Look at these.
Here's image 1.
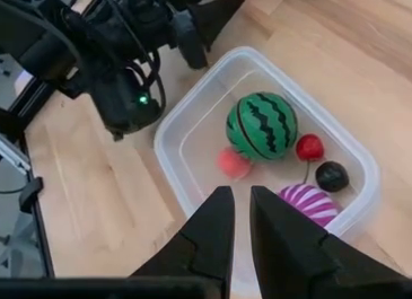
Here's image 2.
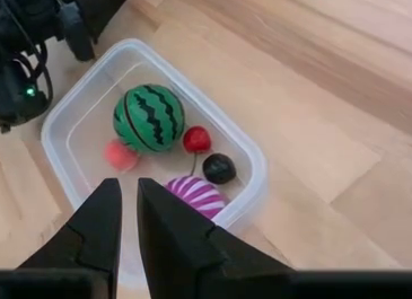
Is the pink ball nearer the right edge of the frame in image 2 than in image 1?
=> no
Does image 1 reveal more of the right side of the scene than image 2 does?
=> no
